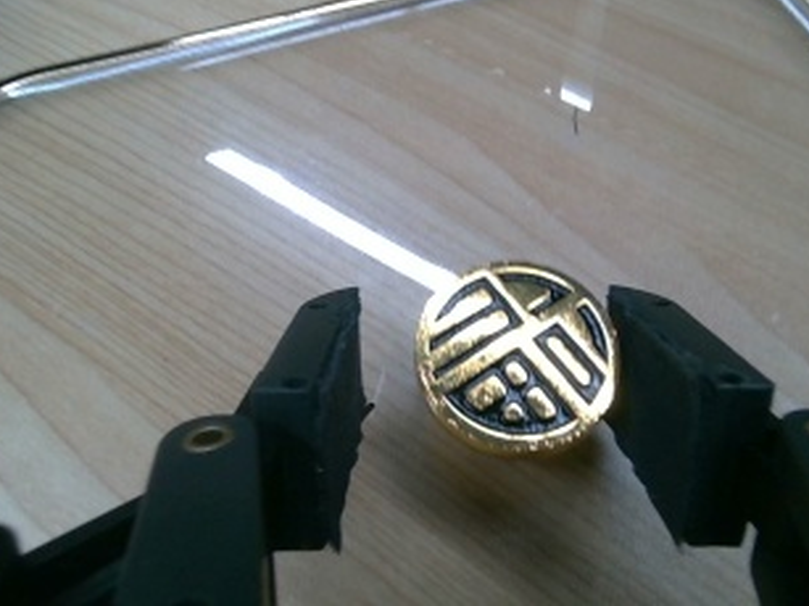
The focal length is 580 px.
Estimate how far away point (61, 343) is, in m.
0.12
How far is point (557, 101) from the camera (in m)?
0.15
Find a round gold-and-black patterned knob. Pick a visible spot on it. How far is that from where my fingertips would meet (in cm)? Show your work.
Where the fingertips would meet: at (479, 323), depth ≈ 11.2 cm
Round gold-and-black patterned knob: at (517, 359), depth ≈ 8.4 cm
Forward = object depth − fingertip depth = 8.4 − 11.2 = -2.8 cm
Right of the fingertips ≈ 0.3 cm
Down from the fingertips ≈ 0.4 cm
Total distance = √(forward² + right² + down²) = √((-2.8)² + 0.3² + 0.4²) = 2.8 cm
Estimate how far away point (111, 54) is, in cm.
16.4
